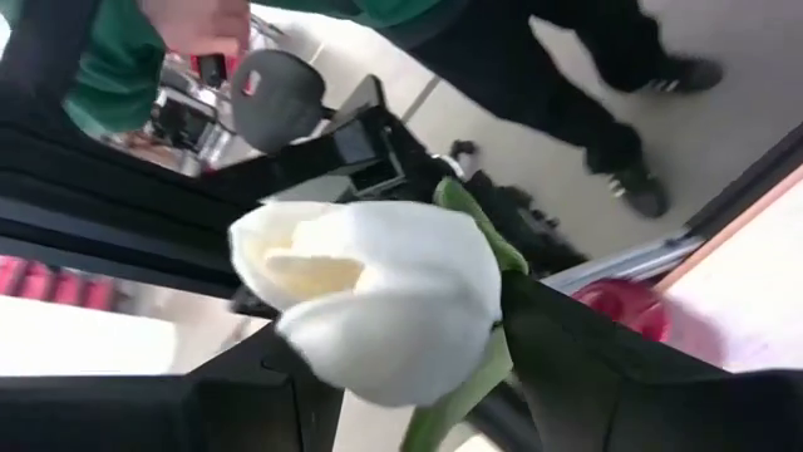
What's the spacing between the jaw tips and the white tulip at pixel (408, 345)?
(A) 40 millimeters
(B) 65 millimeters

(A) 40 millimeters

